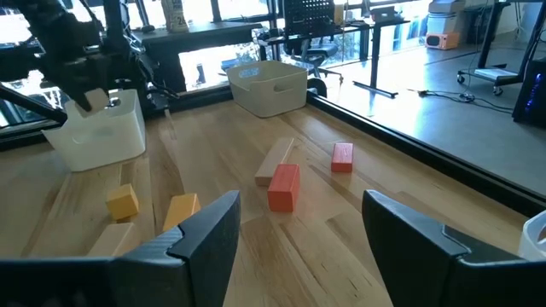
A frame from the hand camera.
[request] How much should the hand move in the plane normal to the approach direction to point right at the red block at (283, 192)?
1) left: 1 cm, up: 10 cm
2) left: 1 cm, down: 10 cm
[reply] 2) left: 1 cm, down: 10 cm
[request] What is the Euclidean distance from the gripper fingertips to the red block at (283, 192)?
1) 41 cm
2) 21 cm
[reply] 2) 21 cm
